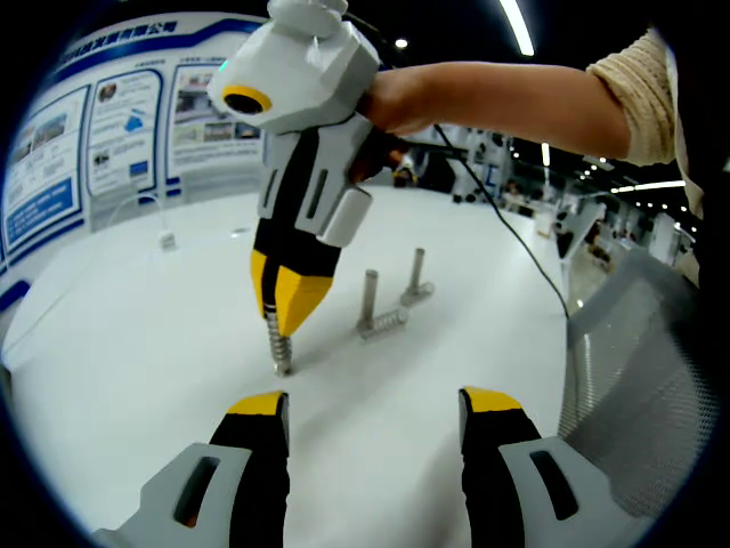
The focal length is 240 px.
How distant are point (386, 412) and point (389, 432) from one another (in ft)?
0.053

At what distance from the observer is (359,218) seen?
119 mm

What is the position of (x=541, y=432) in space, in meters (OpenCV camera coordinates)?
(0.137, 0.121, 0.126)

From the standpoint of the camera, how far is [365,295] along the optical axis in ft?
0.720

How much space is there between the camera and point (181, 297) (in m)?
0.236

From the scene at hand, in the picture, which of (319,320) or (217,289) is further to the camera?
(217,289)

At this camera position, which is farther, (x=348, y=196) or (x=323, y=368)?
(x=323, y=368)

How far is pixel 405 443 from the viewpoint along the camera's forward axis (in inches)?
5.12

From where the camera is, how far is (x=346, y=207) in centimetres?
11.0

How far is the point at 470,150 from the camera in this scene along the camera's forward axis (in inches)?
75.88

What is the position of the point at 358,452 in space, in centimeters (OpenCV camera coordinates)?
(-0.6, 10.7, 12.2)

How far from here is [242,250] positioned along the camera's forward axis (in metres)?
0.376

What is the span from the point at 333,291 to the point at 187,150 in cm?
203.7

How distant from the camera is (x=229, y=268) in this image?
31.5cm

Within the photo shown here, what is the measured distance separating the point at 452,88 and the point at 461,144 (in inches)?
102.55

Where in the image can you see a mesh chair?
[650, 378]

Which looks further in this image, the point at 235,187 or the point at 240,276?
the point at 235,187

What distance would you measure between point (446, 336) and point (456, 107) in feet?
0.678

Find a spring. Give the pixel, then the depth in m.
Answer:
(275, 333), 0.149 m
